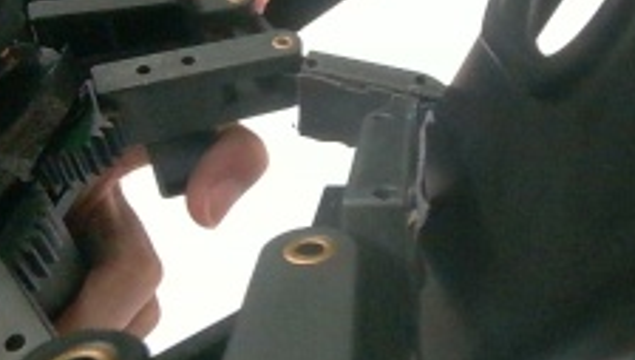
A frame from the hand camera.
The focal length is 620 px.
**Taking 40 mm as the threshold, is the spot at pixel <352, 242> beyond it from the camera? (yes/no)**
yes

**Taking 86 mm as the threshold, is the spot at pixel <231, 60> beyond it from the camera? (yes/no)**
yes

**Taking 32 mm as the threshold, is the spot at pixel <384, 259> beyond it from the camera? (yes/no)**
yes

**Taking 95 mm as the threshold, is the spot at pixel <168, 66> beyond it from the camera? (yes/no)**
yes

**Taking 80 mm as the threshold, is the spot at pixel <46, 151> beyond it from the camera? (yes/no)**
yes

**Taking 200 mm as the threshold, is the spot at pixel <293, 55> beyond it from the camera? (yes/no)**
no

